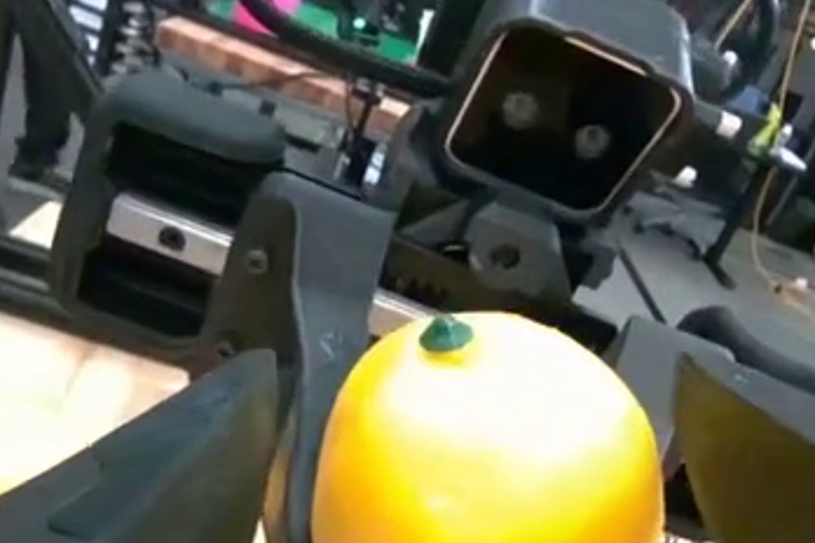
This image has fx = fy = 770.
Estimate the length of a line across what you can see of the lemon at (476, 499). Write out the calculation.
Actual size ≈ 4.6 cm
Endpoints: (314, 499), (661, 499)
Apparent size = 661 - 314 = 347 px
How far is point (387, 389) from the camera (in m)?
0.10
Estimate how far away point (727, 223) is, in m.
4.46
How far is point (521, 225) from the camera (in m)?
0.18
